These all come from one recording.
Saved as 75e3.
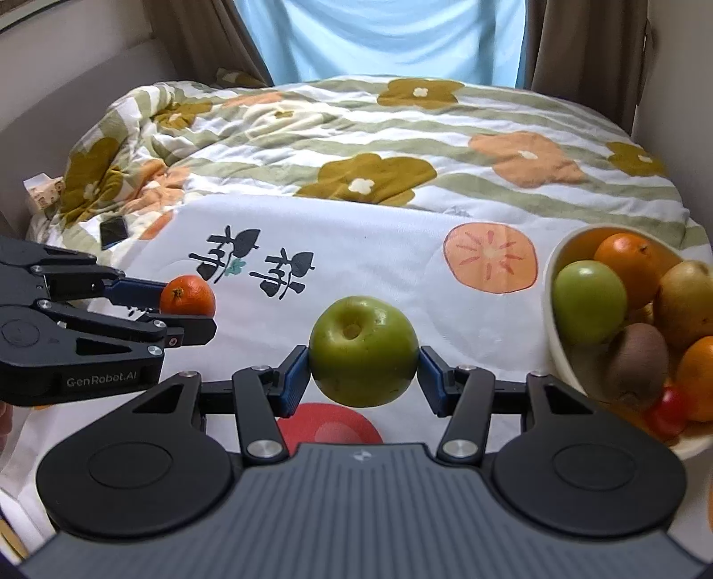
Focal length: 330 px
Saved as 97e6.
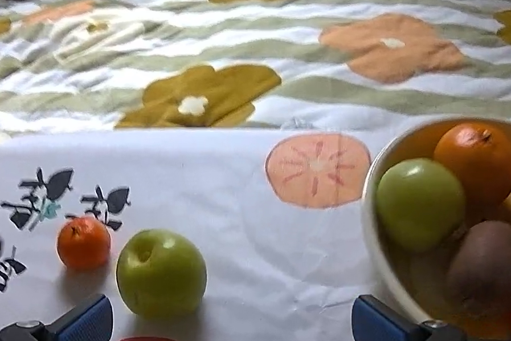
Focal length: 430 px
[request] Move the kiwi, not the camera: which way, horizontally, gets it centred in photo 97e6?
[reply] left
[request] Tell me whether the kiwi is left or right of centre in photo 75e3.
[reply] right
